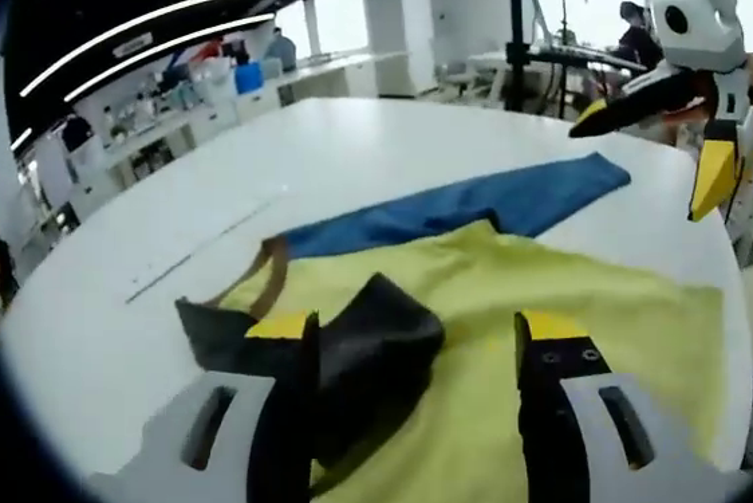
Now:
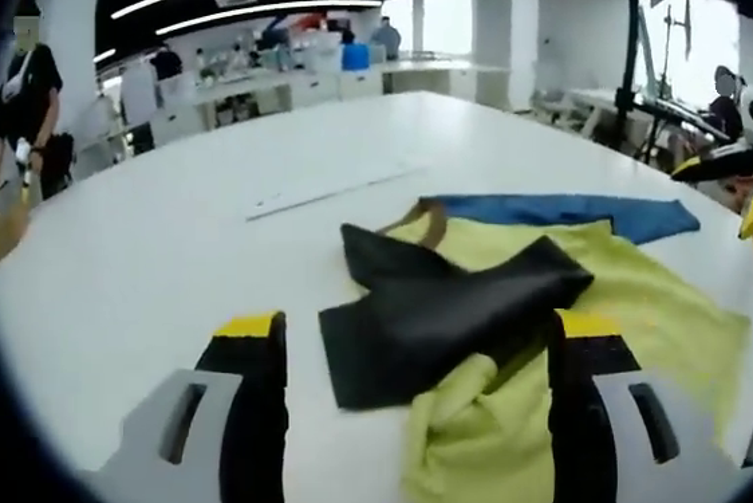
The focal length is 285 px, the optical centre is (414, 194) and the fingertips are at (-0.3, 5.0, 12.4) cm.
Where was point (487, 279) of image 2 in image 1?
[322, 341]
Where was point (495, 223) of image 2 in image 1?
[343, 253]
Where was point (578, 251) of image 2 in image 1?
[454, 267]
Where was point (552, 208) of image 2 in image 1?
[415, 215]
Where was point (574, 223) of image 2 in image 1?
[441, 232]
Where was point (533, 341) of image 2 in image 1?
[373, 422]
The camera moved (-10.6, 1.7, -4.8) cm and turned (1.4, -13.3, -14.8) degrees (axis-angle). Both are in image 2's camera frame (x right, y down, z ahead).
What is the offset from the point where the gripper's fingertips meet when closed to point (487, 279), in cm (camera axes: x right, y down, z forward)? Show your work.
Match in image 1: (322, 341)
Lens distortion: too large to triangulate
Depth ≈ 19.9 cm
Right of the camera ≈ 5.3 cm
Down from the camera ≈ 6.3 cm
Offset = (right, down, depth) − fingertips = (5.3, 6.3, 19.9) − (-0.3, 5.0, 12.4) = (5.6, 1.3, 7.5) cm
Between the fingers? no
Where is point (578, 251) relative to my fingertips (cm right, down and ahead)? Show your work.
Match in image 1: (454, 267)
Lens distortion: too large to triangulate
Depth ≈ 25.5 cm
Right of the camera ≈ 16.9 cm
Down from the camera ≈ 5.9 cm
Offset = (right, down, depth) − fingertips = (16.9, 5.9, 25.5) − (-0.3, 5.0, 12.4) = (17.2, 0.9, 13.1) cm
Between the fingers? no
